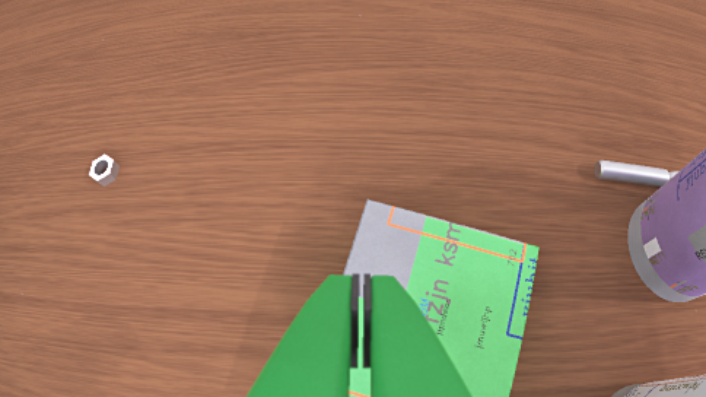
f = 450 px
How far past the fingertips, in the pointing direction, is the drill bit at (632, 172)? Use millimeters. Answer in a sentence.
The axial distance from the jaws to the drill bit at (632, 172) is 128 mm.
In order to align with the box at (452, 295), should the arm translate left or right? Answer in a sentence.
Relative to the end effector, the box at (452, 295) falls on the right.
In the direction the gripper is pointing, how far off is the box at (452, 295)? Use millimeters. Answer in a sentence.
Depth-wise, along the approach, the box at (452, 295) lies in front of the fingers by 59 mm.
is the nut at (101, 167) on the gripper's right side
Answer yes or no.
No.
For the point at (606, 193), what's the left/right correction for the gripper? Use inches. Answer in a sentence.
In the left-right direction, the point at (606, 193) is displaced from the claw by 5.6 in right.
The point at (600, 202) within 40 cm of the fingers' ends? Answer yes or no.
Yes.
